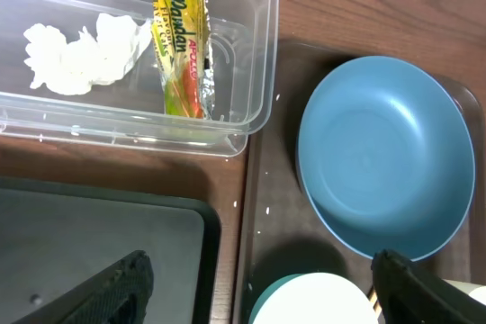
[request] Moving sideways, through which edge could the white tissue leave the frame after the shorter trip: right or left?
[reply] Left.
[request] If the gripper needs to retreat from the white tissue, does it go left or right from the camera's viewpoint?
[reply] Right.
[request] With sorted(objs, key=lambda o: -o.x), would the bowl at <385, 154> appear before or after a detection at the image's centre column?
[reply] Before.
